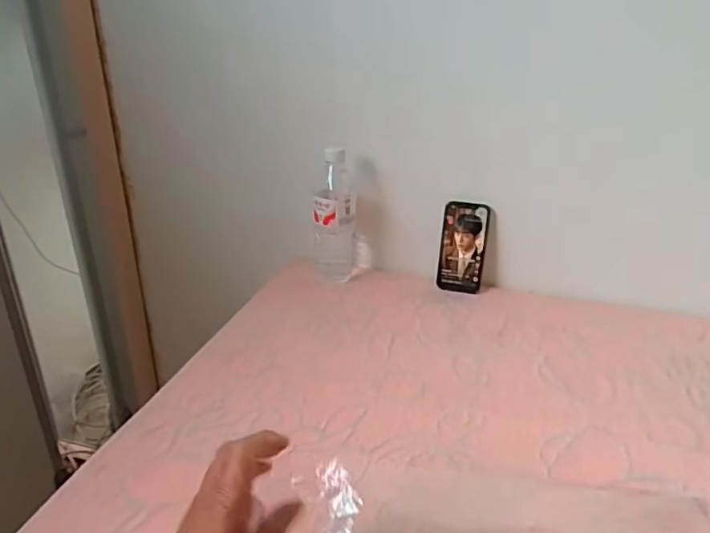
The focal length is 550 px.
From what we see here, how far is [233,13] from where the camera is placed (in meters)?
1.008

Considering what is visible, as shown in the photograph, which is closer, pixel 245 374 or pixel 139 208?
pixel 245 374

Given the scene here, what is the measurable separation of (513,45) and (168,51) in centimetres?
64.9

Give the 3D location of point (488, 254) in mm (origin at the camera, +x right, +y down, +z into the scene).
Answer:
(216, -20, 891)

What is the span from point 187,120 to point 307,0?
318mm

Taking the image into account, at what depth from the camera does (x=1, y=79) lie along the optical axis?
107.3cm

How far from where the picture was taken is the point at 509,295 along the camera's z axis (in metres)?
0.893

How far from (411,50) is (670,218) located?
571 mm

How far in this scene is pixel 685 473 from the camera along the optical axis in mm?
562

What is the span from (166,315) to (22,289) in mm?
361

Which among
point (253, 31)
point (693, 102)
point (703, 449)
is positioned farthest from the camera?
point (253, 31)

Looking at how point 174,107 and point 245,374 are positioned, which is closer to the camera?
point 245,374

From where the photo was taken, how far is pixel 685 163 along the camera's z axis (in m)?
0.938

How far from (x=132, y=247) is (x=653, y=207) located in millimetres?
987

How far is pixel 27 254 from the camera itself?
1.266 meters

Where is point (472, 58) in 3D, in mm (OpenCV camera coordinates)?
(233, -409, 1085)

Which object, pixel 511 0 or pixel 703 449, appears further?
pixel 511 0

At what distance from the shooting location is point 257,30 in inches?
40.52

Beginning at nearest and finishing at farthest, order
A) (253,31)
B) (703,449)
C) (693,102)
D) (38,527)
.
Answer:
(38,527), (703,449), (693,102), (253,31)

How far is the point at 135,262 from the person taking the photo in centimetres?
111.7

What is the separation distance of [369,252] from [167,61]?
1.675 feet

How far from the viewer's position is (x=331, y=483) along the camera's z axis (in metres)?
0.385

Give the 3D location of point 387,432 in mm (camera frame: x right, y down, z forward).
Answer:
(36, 183, 609)
